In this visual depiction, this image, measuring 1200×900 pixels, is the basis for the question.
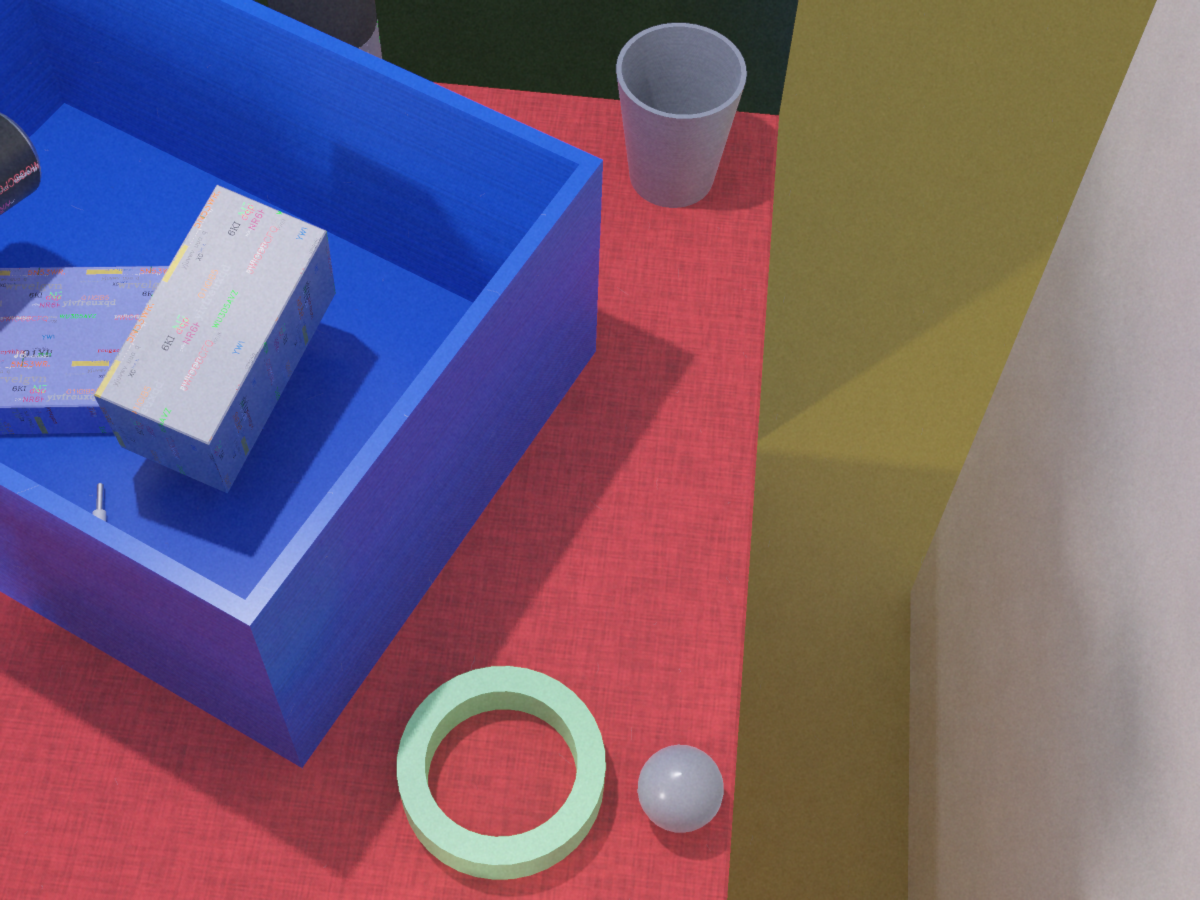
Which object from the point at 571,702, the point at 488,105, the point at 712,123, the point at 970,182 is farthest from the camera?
the point at 970,182

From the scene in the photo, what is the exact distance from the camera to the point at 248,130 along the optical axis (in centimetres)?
97.3

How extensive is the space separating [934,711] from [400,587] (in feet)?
2.438

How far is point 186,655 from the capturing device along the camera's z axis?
78.7 centimetres

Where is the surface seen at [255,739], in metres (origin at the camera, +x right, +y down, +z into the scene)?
(-0.176, 0.148, 0.845)

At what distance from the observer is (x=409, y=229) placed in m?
0.964

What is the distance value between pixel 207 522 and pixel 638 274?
29.9 cm

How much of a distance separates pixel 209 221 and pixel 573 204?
19.7cm

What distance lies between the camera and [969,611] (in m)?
1.348

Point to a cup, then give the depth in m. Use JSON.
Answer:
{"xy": [679, 86], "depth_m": 1.024}

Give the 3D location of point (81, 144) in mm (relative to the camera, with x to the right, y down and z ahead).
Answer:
(-329, -194, 1047)

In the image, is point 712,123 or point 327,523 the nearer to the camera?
point 327,523

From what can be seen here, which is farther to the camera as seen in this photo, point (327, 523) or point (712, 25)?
point (712, 25)

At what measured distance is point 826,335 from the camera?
5.952 feet

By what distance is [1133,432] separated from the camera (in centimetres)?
93.5

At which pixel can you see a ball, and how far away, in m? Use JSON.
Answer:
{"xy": [680, 788], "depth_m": 0.796}

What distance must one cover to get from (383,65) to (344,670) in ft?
1.031

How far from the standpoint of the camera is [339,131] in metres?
0.922

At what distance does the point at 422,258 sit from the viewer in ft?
3.221
